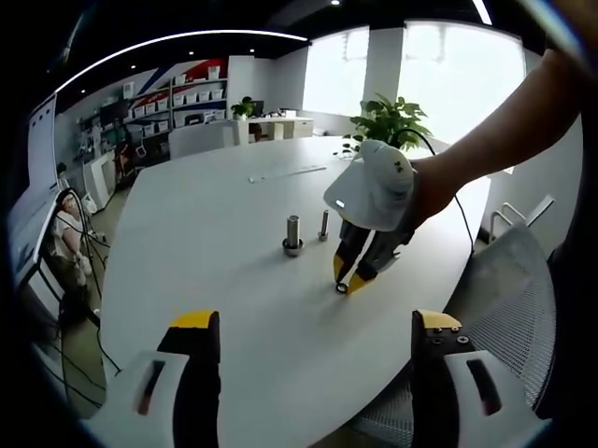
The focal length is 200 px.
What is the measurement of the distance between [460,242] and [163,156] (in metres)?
4.807

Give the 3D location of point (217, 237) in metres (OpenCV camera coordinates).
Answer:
(-0.183, 0.017, 0.356)

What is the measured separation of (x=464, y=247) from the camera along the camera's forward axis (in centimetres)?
38.3

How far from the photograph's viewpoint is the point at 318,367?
18.4 cm

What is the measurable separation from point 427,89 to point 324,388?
307.0cm

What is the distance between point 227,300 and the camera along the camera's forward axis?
247mm

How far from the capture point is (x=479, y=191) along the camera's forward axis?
2.744ft

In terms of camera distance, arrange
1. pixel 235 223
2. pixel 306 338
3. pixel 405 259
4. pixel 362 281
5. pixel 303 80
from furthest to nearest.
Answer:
pixel 303 80
pixel 235 223
pixel 405 259
pixel 362 281
pixel 306 338

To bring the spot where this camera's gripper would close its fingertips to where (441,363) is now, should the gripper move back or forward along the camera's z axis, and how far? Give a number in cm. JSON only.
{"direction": "back", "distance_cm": 6.3}

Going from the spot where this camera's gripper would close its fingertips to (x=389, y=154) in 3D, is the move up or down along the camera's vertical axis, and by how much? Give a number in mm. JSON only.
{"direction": "up", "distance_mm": 114}

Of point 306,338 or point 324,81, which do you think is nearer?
point 306,338

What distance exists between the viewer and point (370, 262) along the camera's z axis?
0.746 feet

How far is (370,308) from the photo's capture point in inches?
10.06

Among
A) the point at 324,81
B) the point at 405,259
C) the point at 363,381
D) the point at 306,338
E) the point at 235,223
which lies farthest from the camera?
the point at 324,81

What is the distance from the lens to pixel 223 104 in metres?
3.637

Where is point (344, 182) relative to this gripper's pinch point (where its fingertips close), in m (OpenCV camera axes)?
(0.026, -0.099, 0.053)

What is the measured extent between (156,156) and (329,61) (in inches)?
161.72

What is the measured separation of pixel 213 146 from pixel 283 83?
4.182 metres

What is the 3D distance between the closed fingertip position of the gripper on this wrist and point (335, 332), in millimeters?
133

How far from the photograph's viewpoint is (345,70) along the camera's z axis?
270.5 cm

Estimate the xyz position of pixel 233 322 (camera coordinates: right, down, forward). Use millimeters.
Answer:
(-100, 121, 220)

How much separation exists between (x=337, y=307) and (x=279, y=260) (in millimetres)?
124

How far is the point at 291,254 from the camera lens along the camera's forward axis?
1.077ft

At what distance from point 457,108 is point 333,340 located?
286.5cm

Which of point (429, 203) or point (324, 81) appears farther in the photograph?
point (324, 81)

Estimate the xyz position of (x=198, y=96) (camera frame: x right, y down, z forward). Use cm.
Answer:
(-254.7, -299.7, 320.3)

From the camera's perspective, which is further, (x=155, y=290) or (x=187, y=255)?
(x=187, y=255)
